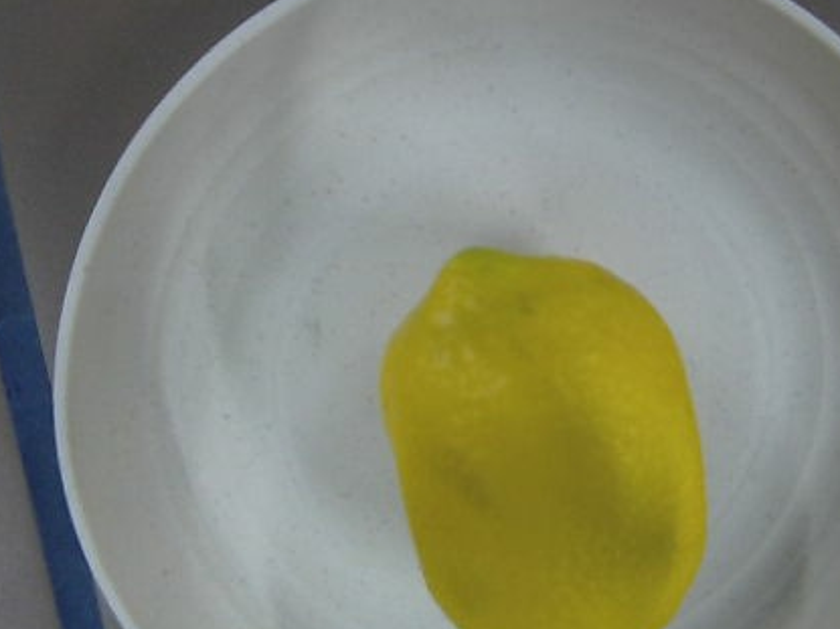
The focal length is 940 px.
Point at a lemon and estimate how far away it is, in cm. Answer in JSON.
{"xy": [539, 413], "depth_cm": 15.9}
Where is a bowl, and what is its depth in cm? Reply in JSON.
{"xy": [608, 100], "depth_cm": 20.8}
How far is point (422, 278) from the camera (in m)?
0.214
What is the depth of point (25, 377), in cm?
21.5
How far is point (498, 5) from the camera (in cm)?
19.6
